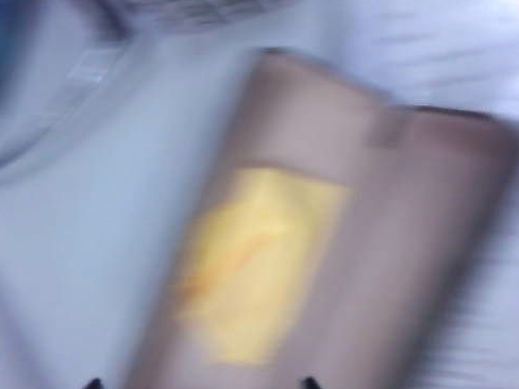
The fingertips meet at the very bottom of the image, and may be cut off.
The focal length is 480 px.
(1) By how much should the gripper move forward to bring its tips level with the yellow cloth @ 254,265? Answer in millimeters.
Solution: Something like 104 millimeters.
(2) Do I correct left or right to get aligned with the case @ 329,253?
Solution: Should be right.
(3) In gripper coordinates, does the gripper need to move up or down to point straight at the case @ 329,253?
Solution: You'd move down.
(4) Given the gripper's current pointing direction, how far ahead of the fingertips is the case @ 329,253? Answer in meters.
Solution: I'd say 0.106 meters.
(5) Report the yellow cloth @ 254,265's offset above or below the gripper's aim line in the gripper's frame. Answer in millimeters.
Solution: It's 55 millimeters down.
